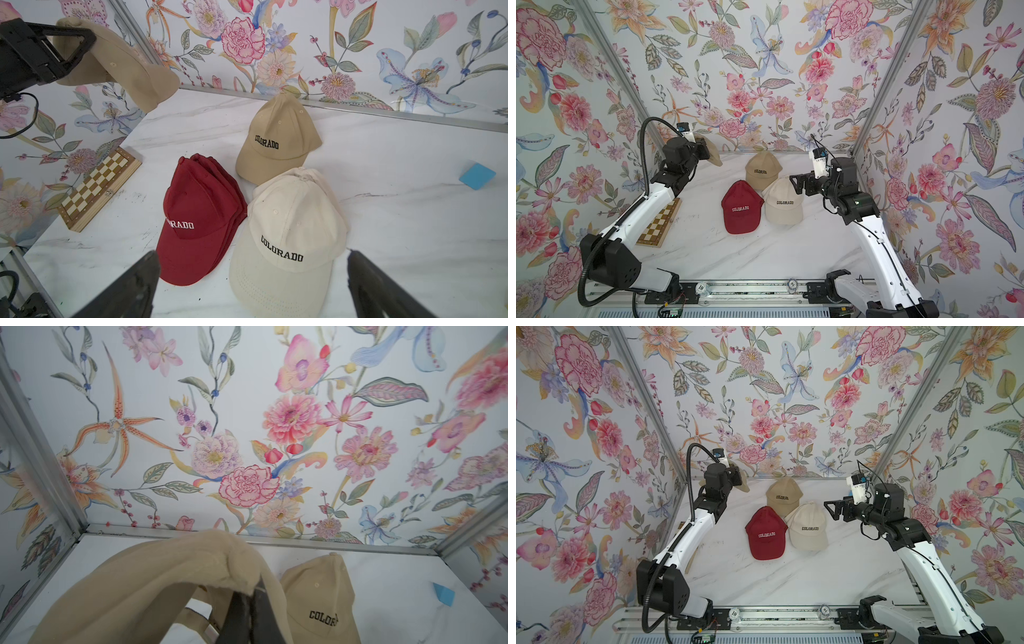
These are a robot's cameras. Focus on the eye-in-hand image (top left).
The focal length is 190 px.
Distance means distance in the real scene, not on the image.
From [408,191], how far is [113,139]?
3.108 ft

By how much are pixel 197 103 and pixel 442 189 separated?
2.374ft

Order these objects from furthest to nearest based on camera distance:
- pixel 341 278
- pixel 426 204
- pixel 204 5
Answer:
pixel 204 5, pixel 426 204, pixel 341 278

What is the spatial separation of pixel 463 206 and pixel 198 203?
19.54 inches

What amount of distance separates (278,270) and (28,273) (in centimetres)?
68.1

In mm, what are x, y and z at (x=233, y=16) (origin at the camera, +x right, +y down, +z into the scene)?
(-55, -367, 519)

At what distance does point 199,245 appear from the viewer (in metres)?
0.397

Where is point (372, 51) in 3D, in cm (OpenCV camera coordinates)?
(28.2, -23.8, 45.0)

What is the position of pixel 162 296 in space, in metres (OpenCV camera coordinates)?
(-0.194, 0.268, 0.406)

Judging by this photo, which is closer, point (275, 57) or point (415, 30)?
point (415, 30)

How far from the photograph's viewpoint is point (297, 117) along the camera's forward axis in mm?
464

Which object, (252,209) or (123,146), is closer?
(252,209)

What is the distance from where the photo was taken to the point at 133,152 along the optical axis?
0.670m

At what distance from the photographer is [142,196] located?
55.9 centimetres

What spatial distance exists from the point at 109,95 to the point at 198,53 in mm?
364

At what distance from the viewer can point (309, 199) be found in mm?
317

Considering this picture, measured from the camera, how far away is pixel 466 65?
1.300 ft

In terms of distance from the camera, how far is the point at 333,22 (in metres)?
0.440

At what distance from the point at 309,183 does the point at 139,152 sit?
603 millimetres

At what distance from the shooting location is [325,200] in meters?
0.319

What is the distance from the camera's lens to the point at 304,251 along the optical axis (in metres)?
0.319

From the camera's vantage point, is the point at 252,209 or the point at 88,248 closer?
the point at 252,209

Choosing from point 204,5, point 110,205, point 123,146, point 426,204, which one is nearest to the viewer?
point 426,204
